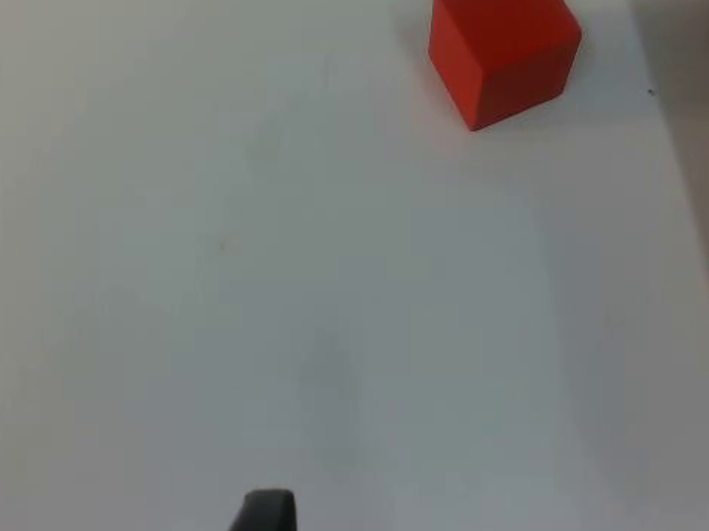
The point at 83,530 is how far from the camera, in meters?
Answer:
approx. 0.364m
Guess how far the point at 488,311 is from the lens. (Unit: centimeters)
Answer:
approx. 39.8cm
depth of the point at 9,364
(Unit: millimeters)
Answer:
approx. 393mm
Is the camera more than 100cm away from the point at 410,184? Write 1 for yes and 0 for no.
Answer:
0
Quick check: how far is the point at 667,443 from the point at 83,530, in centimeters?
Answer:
approx. 23.8cm
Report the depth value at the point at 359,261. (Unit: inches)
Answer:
approx. 16.1in
